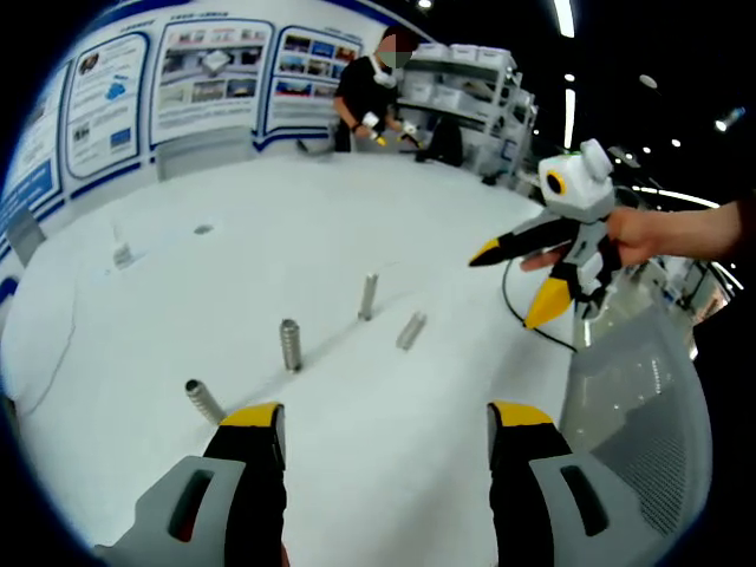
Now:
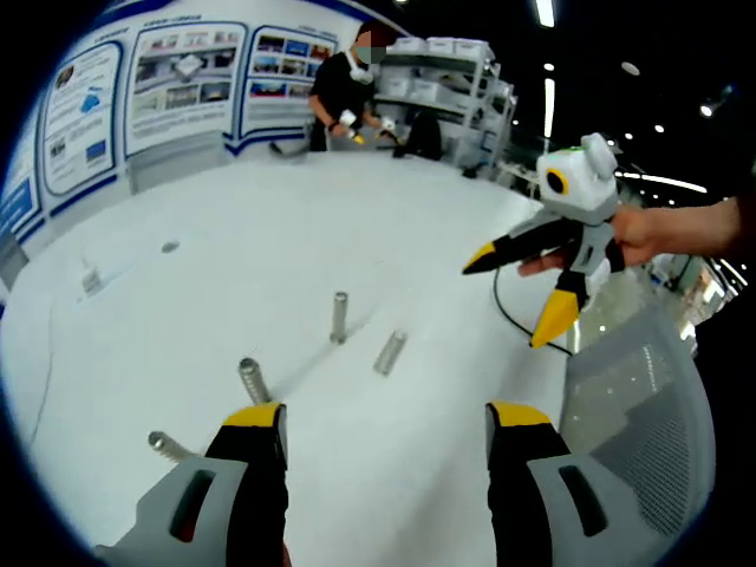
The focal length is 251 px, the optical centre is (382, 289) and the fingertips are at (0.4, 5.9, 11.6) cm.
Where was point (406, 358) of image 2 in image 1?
[425, 338]
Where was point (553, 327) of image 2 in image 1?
[544, 311]
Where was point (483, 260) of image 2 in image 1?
[488, 254]
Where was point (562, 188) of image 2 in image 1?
[560, 189]
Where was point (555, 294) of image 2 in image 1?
[548, 282]
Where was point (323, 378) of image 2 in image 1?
[350, 349]
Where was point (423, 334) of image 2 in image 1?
[439, 319]
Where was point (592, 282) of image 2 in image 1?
[583, 273]
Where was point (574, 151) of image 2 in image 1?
[573, 155]
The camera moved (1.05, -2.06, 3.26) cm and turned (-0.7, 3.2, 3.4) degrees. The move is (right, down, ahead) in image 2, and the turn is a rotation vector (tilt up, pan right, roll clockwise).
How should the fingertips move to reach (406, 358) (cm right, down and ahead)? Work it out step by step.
Same point in image 1: (425, 338)
Lens distortion: small
Without the rotation = (425, 338) rotated by (0.7, -3.2, -3.4) degrees = (413, 332)
Parallax in y = 332 - 358 = -26 px
Pixels from centre = 332 - 289 = 43 px
Depth = (focal length * move down - pixels from centre * move ahead) / parallax = (251 * (-2.06) - 43 * 3.26) / (-26) = (-517.06 - 140.18) / (-26) = -657.24 / (-26) = 25.3 cm
Right of the camera: about 2.5 cm
Down from the camera: about 7.2 cm
Offset = (right, down, depth) - fingertips = (2.5, 7.2, 25.3) - (0.4, 5.9, 11.6) = (2.1, 1.3, 13.7) cm
Would closing now pinch that exact spot? no
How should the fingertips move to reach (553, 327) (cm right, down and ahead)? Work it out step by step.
Same point in image 1: (544, 311)
Lens distortion: too large to triangulate
Depth: about 14.4 cm
Right of the camera: about 11.9 cm
Down from the camera: about 2.7 cm
Offset = (right, down, depth) - fingertips = (11.9, 2.7, 14.4) - (0.4, 5.9, 11.6) = (11.5, -3.2, 2.8) cm
Would closing now pinch that exact spot? no
